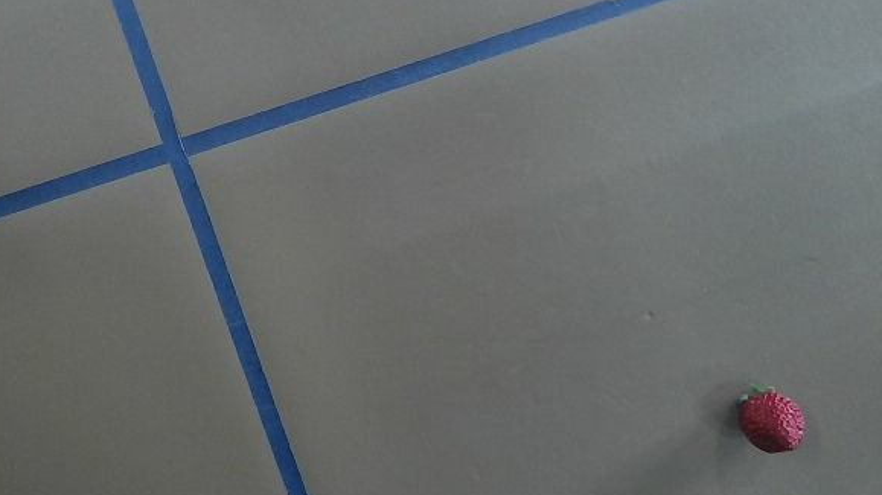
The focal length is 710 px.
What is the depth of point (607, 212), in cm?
36.8
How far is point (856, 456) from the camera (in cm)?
38.5
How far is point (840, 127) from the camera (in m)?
0.37
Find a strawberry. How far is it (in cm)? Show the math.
Position in the image: (771, 419)
Edges: (772, 389), (772, 451)
Apparent size = 451 - 389 = 62 px
Real size ≈ 3.1 cm
Depth = focal length × real size / apparent size = 710 × 3.1 / 62 = 35.5 cm
